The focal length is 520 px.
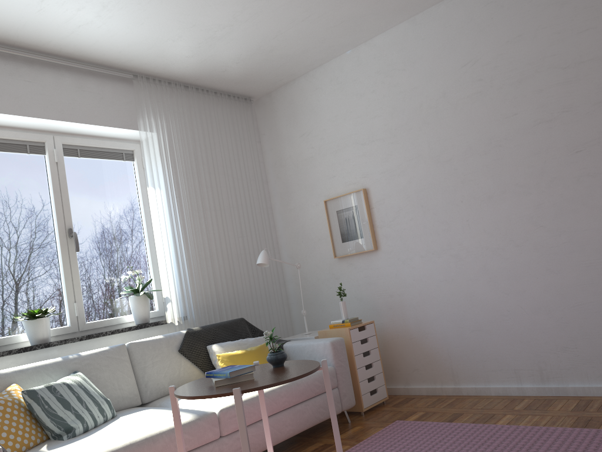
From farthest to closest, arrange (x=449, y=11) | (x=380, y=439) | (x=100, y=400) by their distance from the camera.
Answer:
(x=449, y=11) → (x=380, y=439) → (x=100, y=400)

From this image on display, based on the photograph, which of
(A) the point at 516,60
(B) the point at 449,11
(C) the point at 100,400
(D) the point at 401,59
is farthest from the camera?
(D) the point at 401,59

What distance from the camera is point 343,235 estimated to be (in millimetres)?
4520

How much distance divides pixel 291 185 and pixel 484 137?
1.87m

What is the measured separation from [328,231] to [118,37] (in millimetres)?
2282

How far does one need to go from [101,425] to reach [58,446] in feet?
1.00

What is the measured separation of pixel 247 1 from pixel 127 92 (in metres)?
1.31

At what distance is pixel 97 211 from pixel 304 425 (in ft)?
7.34

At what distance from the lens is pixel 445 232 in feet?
13.0

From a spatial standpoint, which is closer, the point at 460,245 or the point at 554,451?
the point at 554,451

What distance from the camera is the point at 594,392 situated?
3314 millimetres

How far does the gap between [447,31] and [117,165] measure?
2.77 metres

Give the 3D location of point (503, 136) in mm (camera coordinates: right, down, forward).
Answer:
(1413, -689, 3636)

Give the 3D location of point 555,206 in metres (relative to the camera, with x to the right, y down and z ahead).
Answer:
(1.68, -0.19, 3.43)

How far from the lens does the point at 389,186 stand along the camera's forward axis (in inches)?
167

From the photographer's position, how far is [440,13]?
3.90 m

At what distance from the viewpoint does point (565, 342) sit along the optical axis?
343 cm

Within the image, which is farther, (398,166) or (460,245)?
(398,166)

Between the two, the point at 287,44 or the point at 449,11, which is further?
the point at 287,44

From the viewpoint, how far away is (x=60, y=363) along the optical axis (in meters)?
3.04

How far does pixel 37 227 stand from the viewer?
3.67m

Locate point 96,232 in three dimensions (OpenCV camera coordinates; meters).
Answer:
(-1.57, -0.02, 4.00)

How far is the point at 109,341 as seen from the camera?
364 centimetres
